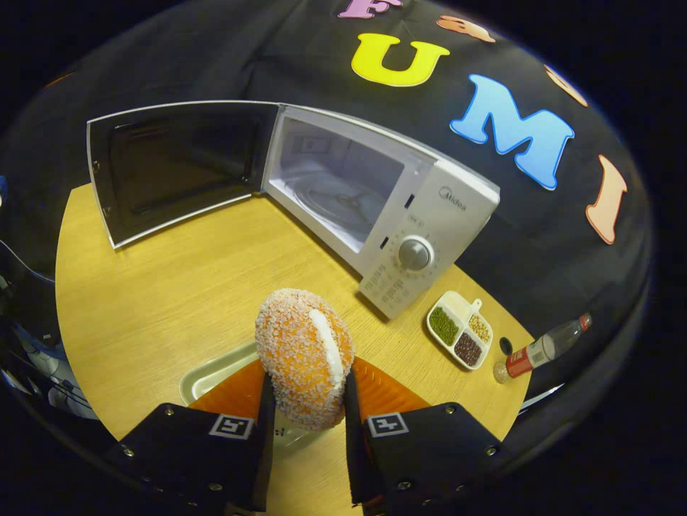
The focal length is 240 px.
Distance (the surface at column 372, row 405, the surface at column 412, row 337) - 27.8 centimetres
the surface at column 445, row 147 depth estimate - 52.0 centimetres
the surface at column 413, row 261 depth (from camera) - 26.1 centimetres
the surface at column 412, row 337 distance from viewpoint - 33.3 centimetres
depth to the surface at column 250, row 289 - 29.9 centimetres
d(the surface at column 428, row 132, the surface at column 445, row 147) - 6.8 centimetres
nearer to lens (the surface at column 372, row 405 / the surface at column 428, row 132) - the surface at column 372, row 405
